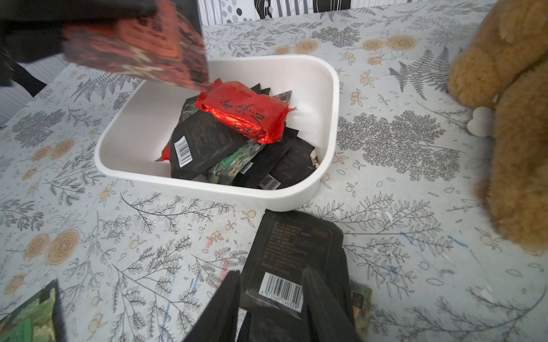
Checking: how far is the point at (187, 271) from the point at (266, 224) (cm)? Just the number. Answer: 8.8
Check which of the point at (311, 327) and the barcode bag located at (293, 248) is farther from the camera. Answer: barcode bag located at (293, 248)
Is distance camera to the point at (49, 40) smaller than 6 centimetres? Answer: No
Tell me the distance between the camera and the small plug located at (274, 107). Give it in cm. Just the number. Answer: Can't see any small plug
